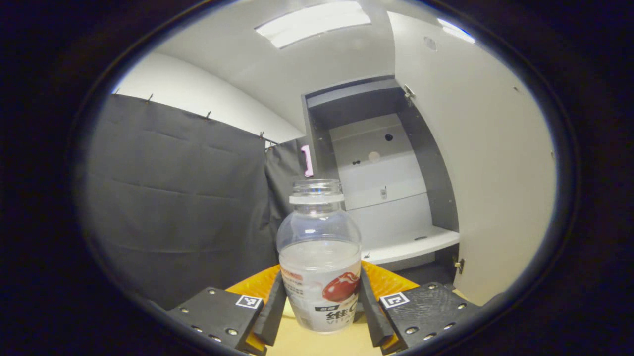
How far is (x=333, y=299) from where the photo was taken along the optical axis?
0.08 metres

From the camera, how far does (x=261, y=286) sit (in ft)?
0.28
